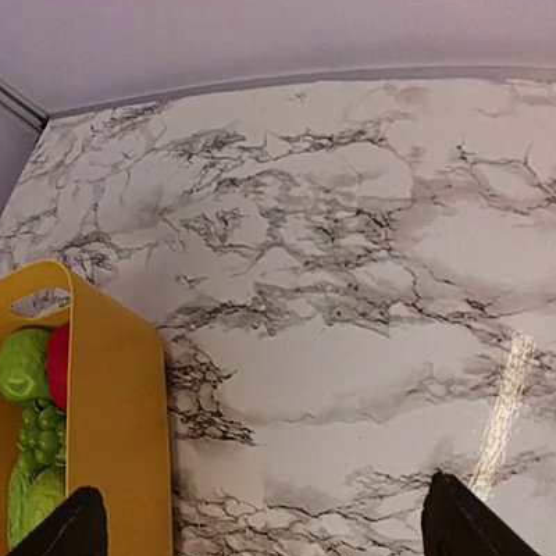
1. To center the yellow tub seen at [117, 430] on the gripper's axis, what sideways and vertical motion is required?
Move the gripper 9.2 cm to the left and 13.7 cm down.
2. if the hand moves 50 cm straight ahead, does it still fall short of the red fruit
no
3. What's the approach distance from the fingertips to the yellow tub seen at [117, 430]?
About 15.9 cm.
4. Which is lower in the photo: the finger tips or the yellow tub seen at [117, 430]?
The finger tips are lower in the photo.
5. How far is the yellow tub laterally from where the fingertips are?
It comes to 9.2 cm to the left.
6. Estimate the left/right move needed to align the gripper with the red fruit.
Looks like 16.1 cm to the left.
